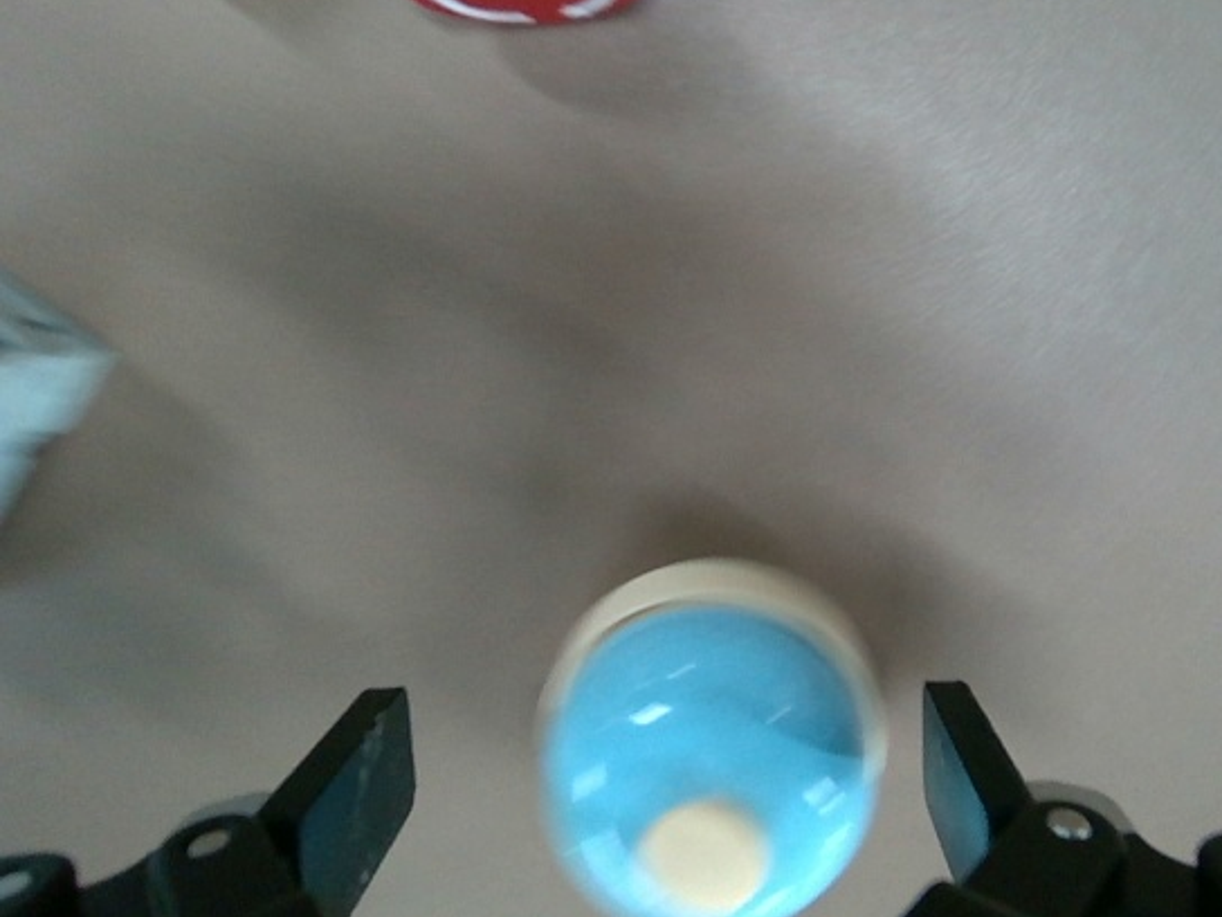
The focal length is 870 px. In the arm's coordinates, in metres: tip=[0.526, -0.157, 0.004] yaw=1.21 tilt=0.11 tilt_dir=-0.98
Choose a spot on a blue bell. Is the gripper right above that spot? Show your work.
Blue bell: at (708, 754)
Spot straight below the gripper: (667, 699)
Error right in the image ≈ 0.010 m
Error up in the image ≈ 0.009 m, ignoring height (the point only appears below the landing spot because of the viewpoint)
Image right, in the arm's axes = (cos(yaw), sin(yaw)) = (cos(1.21), sin(1.21)) = (0.353, 0.936)
Image up, in the arm's axes = (-sin(yaw), cos(yaw)) = (-0.936, 0.353)
Move = error right × image right + error up × image up = 0.010 × (0.353, 0.936) + 0.009 × (-0.936, 0.353) = (-0.005, 0.013) m
Target = tip + move = (0.526, -0.157) + (-0.005, 0.013) = (0.521, -0.144) m
Distance to move = √((-0.005)² + 0.013²) = 0.014 m
Lined up (within 0.02 m)? 0.014 < 0.02, so yes
